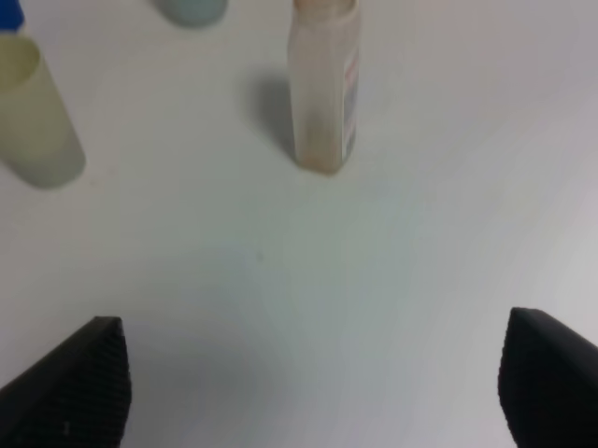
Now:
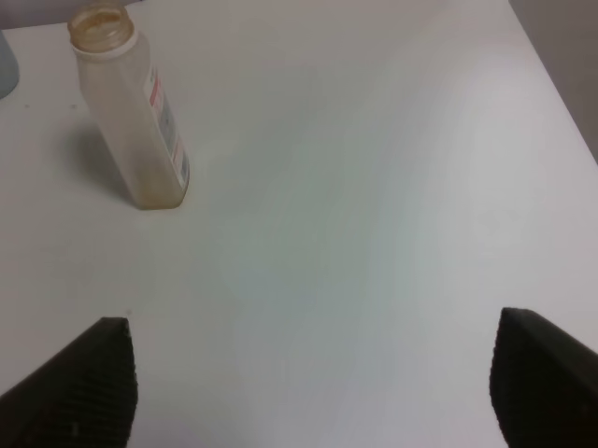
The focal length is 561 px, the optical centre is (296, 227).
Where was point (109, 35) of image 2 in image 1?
[330, 4]
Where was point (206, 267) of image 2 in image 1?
[341, 241]
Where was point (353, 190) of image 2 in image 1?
[509, 213]
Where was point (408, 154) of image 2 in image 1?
[580, 194]
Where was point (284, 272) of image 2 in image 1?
[414, 270]
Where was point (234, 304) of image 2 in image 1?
[358, 285]
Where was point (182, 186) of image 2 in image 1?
[343, 157]
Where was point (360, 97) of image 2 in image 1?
[547, 119]
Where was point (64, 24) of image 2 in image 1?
out of view
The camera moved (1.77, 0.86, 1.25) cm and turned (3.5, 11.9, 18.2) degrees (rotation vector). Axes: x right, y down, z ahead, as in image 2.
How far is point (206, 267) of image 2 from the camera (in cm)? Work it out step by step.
Match in image 1: (341, 241)
Lens distortion: small
Without the rotation = (341, 241) rotated by (-3.5, -11.9, -18.2) degrees = (234, 279)
Parallax in x = 234 - 206 = 28 px
Pixels from centre = 234 - 296 = -62 px
Depth = (focal length × move right - pixels from centre × move ahead) / parallax = (561 × 1.77 - (-62) × 1.25) / 28 = (992.97 - (-77.5)) / 28 = 1070.47 / 28 = 38.2 cm
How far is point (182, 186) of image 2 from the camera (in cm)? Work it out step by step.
Match in image 1: (343, 157)
Lens distortion: small
Without the rotation = (343, 157) rotated by (-3.5, -11.9, -18.2) degrees = (209, 198)
Parallax in x = 209 - 182 = 27 px
Pixels from centre = 209 - 296 = -87 px
Depth = (focal length × move right - pixels from centre × move ahead) / parallax = (561 × 1.77 - (-87) × 1.25) / 27 = (992.97 - (-108.75)) / 27 = 1101.72 / 27 = 40.8 cm
